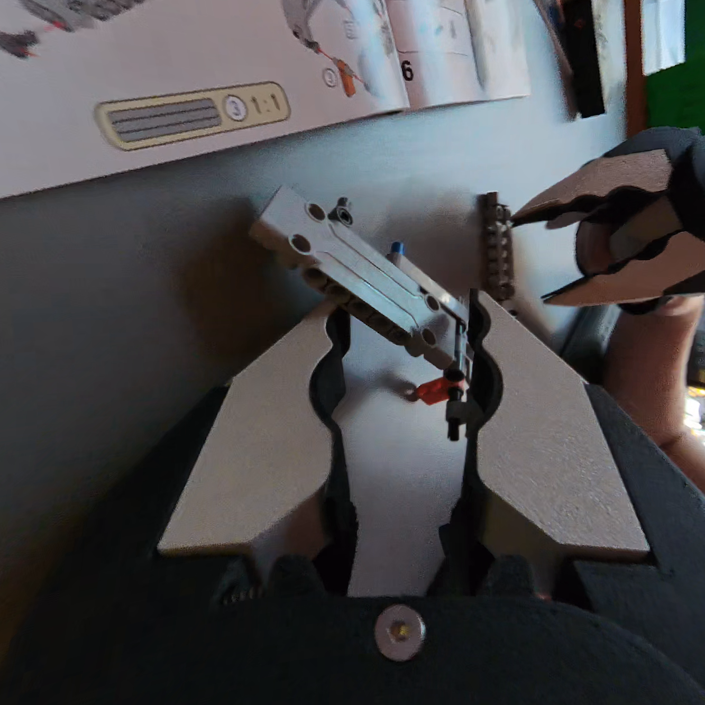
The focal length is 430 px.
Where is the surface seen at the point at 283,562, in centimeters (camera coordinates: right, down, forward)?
(-0.9, 3.0, 6.4)

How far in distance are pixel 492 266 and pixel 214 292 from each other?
0.584ft

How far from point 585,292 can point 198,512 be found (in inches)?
7.84

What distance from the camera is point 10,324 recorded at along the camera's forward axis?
92 millimetres

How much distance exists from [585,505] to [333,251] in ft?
0.29

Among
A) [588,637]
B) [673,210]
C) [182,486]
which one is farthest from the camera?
[673,210]

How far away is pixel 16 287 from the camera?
92mm

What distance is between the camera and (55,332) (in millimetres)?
97

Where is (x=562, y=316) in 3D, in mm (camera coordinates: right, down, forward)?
(203, -34, 380)

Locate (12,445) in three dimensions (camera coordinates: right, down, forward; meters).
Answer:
(-0.064, 0.018, 0.094)

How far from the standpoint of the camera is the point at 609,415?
0.259ft

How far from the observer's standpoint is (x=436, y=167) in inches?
7.94

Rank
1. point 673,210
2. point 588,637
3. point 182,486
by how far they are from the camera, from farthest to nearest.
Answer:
point 673,210
point 182,486
point 588,637

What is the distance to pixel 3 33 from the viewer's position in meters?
0.09

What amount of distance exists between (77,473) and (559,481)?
9.9 centimetres

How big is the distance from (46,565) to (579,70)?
49.5 cm

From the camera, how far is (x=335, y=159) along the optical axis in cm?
15.1

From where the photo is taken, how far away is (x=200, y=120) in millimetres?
108

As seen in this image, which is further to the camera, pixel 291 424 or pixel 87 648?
pixel 291 424

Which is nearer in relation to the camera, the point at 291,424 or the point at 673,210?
the point at 291,424

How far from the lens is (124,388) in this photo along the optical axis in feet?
0.35

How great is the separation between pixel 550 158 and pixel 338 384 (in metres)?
0.34
